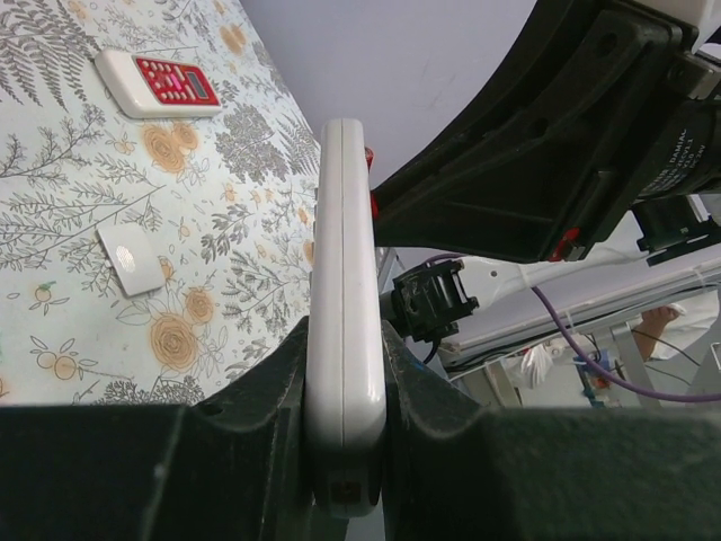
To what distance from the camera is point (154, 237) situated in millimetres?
326

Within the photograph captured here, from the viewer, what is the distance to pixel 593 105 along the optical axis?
160 mm

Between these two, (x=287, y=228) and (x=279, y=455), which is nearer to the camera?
(x=279, y=455)

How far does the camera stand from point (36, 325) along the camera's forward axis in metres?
0.229

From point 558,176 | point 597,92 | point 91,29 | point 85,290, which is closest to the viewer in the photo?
point 597,92

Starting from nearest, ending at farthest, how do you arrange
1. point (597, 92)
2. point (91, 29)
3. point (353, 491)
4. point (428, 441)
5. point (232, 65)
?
1. point (428, 441)
2. point (353, 491)
3. point (597, 92)
4. point (91, 29)
5. point (232, 65)

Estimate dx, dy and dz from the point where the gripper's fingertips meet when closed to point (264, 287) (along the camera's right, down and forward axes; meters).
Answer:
(-0.083, -0.005, 0.276)

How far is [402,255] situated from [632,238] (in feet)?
1.408

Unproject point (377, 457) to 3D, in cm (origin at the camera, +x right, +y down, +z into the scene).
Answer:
(0.5, 3.6, 8.7)

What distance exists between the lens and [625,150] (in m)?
0.170

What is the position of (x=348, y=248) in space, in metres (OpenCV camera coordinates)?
(-0.001, -0.007, 0.114)

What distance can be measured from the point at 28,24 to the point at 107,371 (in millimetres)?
246

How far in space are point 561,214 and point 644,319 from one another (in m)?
0.760

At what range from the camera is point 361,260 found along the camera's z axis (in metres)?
0.112

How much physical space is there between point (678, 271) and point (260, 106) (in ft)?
2.322

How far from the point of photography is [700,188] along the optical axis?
0.200 metres

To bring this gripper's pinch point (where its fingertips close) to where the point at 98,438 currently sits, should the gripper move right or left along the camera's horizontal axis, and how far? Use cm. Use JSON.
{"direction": "left", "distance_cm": 1.7}

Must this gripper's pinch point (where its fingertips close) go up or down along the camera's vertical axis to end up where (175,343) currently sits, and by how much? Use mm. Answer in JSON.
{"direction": "down", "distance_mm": 30}

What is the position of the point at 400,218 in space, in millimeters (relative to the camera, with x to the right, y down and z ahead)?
(21, -24, 189)

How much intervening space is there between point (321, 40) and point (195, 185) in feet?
1.421

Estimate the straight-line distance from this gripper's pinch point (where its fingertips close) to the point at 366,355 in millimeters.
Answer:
58

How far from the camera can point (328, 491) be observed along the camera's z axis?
9.1 cm

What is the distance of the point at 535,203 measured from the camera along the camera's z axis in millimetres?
192

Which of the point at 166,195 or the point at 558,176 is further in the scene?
the point at 166,195

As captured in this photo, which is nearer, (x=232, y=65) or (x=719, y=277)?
(x=232, y=65)

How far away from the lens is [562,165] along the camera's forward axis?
178mm

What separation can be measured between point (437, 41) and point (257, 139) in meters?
0.337
